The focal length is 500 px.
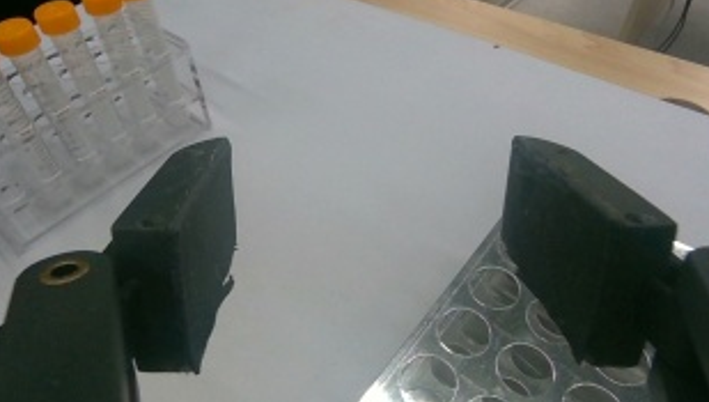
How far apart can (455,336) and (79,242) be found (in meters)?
0.241

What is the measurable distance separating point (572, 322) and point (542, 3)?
79.98 inches

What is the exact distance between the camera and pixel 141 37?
1.008 ft

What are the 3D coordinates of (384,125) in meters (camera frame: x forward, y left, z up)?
(0.371, -0.022, 0.057)

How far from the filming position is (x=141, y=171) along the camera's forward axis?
0.341m

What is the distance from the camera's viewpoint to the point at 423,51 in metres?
0.433

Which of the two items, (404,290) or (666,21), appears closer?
(404,290)

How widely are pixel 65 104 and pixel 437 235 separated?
234mm

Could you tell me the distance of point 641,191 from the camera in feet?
1.056

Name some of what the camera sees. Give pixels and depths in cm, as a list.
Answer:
- metal rack (469,361): 17.6 cm

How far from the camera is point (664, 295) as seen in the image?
7.4 centimetres

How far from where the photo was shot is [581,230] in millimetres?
81

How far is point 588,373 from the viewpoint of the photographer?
6.78 inches

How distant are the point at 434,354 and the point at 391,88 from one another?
0.265 m

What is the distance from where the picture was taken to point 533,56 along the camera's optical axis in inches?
18.12

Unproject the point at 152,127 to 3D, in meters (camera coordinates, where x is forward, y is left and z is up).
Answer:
(0.337, 0.139, 0.051)

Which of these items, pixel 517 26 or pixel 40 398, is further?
pixel 517 26

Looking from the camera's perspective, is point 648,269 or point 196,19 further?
point 196,19
